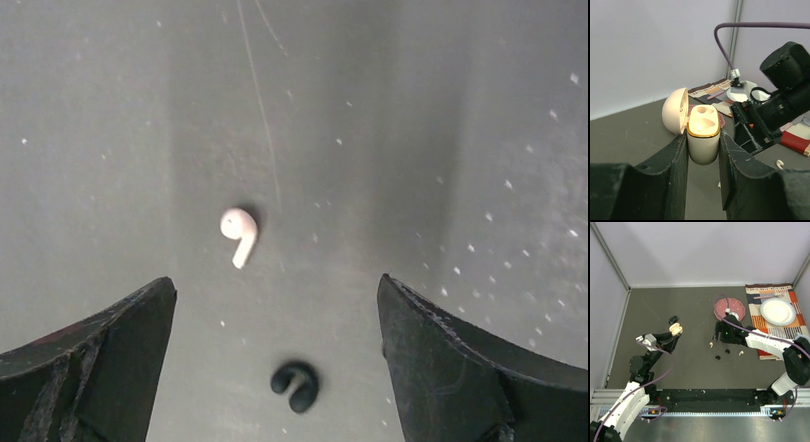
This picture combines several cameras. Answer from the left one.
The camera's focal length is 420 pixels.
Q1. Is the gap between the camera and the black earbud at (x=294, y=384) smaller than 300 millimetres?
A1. yes

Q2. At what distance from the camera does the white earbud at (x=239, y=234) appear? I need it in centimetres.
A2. About 20.8 centimetres.

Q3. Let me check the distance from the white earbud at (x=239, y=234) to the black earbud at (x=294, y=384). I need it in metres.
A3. About 0.089 metres, straight-line.

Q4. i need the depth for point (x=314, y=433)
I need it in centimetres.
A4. 23.3 centimetres from the camera.

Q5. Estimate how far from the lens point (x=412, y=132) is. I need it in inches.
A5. Roughly 7.0 inches.

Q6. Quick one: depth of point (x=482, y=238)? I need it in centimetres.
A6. Its depth is about 17.8 centimetres.

